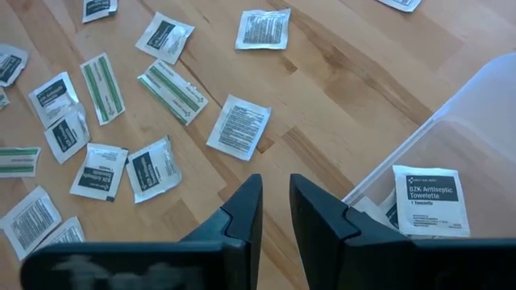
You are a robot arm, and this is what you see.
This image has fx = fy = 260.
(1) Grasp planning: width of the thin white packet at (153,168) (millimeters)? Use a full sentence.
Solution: A grasp on the thin white packet at (153,168) requires a jaw opening of about 50 mm.
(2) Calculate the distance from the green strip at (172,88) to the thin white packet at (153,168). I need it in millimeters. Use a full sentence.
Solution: The straight-line distance between the green strip at (172,88) and the thin white packet at (153,168) is 90 mm.
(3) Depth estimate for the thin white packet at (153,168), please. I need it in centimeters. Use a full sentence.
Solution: From the lens, the thin white packet at (153,168) is about 26.7 cm away.
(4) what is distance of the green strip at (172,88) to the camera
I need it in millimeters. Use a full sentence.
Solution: From the lens, the green strip at (172,88) is about 289 mm away.
